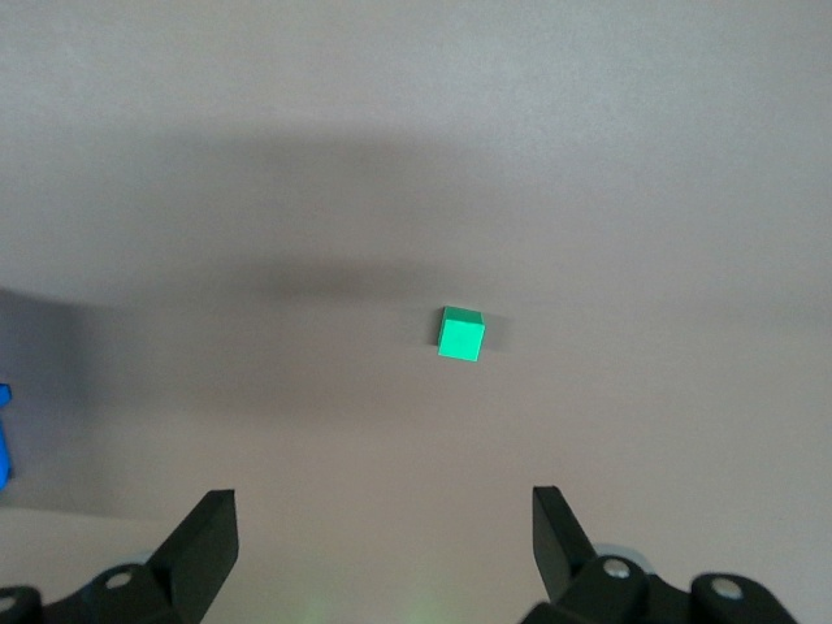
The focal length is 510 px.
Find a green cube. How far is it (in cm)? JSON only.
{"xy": [462, 333], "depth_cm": 44.7}
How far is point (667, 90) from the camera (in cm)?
39.8
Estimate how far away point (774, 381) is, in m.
0.49
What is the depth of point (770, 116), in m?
0.40
